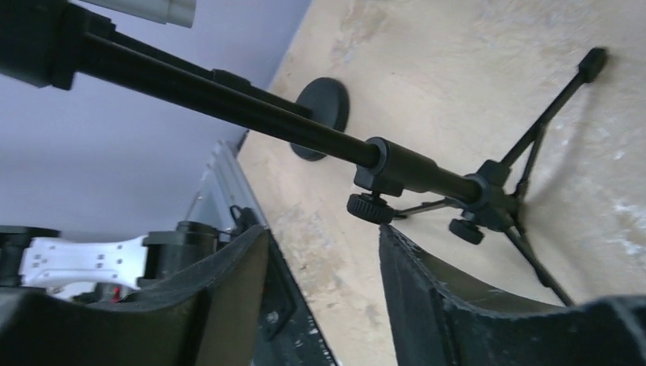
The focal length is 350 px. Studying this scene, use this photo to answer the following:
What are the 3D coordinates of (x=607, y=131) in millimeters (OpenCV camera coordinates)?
(180, -33, 216)

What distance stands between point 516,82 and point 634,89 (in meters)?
0.07

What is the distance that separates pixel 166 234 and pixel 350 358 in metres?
0.24

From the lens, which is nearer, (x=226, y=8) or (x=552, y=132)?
(x=552, y=132)

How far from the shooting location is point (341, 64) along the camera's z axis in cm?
44.6

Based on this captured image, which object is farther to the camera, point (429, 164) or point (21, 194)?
point (21, 194)

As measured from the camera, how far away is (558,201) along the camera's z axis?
22.9 centimetres

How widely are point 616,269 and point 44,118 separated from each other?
71.3 cm

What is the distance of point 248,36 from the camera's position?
1.936ft

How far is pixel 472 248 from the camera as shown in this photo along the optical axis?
26.8cm

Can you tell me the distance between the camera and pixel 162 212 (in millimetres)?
733

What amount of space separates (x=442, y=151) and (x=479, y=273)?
10.8 centimetres

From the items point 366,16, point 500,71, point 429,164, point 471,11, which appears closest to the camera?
point 429,164

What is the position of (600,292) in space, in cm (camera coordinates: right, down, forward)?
(16.6, 6.5, 20.2)

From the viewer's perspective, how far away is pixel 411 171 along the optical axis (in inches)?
6.54

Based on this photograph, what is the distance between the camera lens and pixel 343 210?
0.39 metres

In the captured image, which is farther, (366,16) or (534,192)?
(366,16)

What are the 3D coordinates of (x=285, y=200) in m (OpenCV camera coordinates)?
(-0.052, 0.025, 0.483)

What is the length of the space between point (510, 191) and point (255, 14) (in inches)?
19.55

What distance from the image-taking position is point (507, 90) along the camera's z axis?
0.27m

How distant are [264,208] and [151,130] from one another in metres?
0.27

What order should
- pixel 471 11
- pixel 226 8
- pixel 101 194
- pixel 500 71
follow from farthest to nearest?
pixel 101 194, pixel 226 8, pixel 471 11, pixel 500 71

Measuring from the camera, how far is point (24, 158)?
0.56 meters
